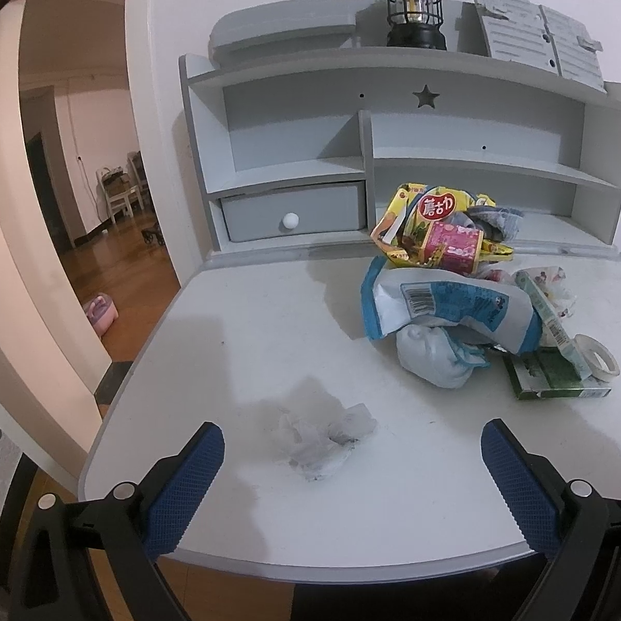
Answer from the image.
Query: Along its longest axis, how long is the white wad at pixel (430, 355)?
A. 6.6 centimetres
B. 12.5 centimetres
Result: A. 6.6 centimetres
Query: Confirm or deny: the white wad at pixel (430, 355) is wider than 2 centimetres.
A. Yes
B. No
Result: A. Yes
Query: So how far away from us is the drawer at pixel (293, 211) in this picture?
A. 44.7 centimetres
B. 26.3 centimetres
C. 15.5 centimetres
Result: A. 44.7 centimetres
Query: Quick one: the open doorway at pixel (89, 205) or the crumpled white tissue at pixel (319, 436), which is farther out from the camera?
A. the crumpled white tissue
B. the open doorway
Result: B. the open doorway
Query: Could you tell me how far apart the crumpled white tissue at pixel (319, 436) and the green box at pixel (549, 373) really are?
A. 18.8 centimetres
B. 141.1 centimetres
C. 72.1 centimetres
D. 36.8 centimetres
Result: A. 18.8 centimetres
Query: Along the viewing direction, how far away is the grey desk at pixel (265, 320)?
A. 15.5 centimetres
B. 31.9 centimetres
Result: B. 31.9 centimetres
